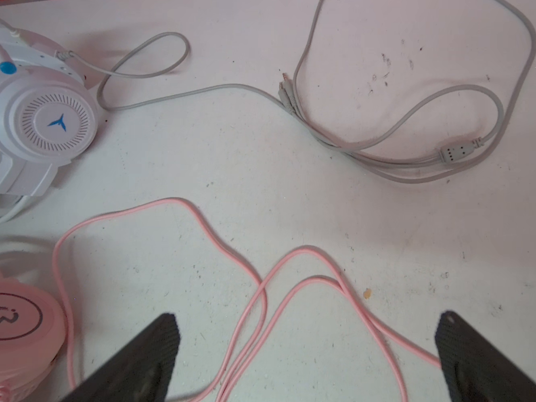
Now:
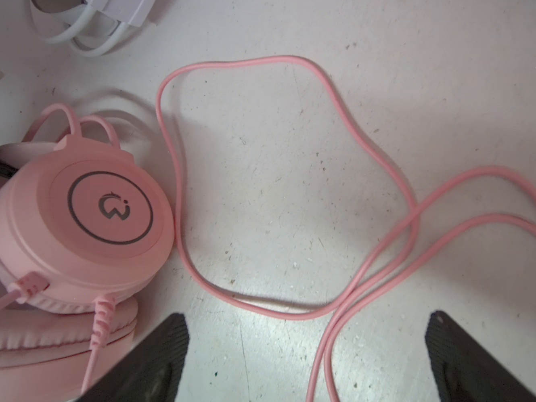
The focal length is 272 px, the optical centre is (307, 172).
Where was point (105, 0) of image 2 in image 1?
[8, 185]
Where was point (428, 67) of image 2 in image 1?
[258, 190]
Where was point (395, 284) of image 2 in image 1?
[256, 351]
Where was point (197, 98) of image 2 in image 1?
[96, 243]
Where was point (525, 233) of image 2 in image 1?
[327, 286]
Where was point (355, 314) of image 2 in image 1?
[233, 387]
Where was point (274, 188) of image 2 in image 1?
[163, 302]
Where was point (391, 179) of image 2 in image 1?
[245, 272]
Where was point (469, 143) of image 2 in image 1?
[288, 235]
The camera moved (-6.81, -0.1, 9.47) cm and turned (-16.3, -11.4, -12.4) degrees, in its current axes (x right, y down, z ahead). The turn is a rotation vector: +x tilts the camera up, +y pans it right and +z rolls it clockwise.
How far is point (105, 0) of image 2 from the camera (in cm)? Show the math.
In image 1: (8, 185)
Lens distortion: small, but non-square pixels can throw off triangulation
Depth ≈ 22.1 cm
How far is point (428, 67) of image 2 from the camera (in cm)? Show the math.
In image 1: (258, 190)
Lens distortion: small, but non-square pixels can throw off triangulation
Depth ≈ 17.7 cm
